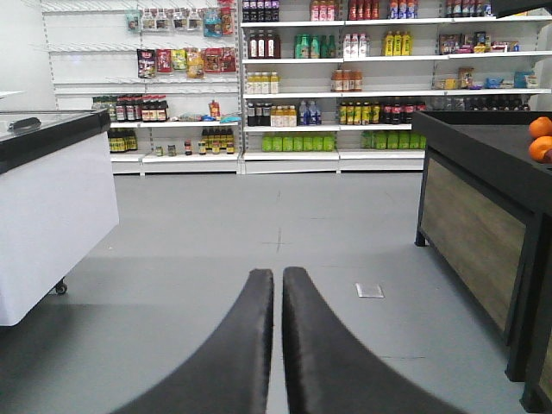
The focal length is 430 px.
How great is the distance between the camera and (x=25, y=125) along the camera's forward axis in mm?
1410

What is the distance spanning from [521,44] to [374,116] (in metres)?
1.444

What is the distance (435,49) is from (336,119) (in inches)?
42.22

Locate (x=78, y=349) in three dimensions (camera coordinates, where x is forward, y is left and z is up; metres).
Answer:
(1.598, 0.724, -0.583)

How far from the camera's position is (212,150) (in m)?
4.039

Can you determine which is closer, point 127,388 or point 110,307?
point 127,388

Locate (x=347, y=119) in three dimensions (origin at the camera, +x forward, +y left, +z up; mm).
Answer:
(3920, -679, 679)

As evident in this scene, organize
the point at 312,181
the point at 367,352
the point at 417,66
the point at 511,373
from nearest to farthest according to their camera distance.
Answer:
the point at 367,352
the point at 511,373
the point at 312,181
the point at 417,66

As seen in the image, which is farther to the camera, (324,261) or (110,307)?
(324,261)

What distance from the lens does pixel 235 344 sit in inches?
3.10

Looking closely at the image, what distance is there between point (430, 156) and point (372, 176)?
1654 mm

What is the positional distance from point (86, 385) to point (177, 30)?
331.5cm

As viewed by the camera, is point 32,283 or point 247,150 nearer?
point 32,283

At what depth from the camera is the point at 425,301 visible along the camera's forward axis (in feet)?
6.124

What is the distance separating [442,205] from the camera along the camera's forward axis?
2.004 metres

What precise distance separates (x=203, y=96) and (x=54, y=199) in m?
2.865

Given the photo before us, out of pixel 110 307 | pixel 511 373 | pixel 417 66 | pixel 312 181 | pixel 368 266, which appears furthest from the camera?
pixel 417 66

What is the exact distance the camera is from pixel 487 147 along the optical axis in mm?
1369

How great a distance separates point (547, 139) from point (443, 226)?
69.5 centimetres

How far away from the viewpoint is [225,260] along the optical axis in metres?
2.273

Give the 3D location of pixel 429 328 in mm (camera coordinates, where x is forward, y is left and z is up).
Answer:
(1686, -617, -533)

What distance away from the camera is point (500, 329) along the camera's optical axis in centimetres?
145.5

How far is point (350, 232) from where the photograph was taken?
8.551ft
